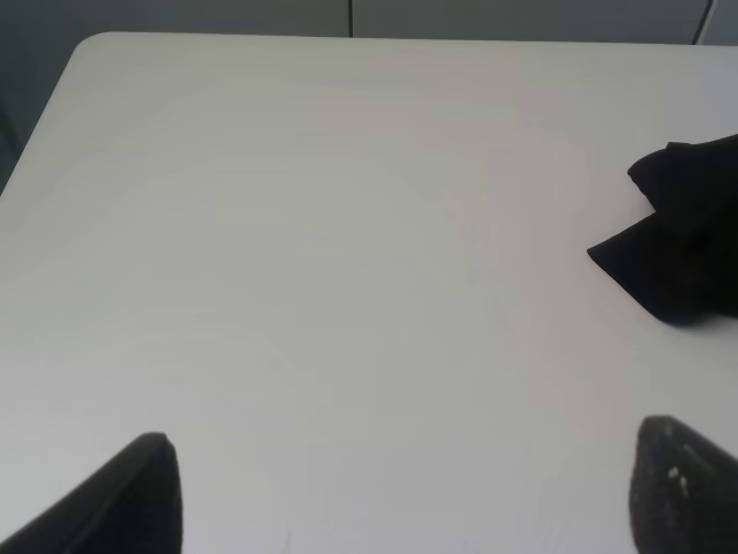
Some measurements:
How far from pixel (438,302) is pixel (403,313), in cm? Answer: Approx. 2.7 cm.
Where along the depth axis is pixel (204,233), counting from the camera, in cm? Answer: Approx. 52.4 cm.
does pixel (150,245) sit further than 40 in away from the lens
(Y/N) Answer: N.
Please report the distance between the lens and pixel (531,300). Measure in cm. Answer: Approx. 48.5 cm.
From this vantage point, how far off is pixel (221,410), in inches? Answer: Approx. 16.9 in.
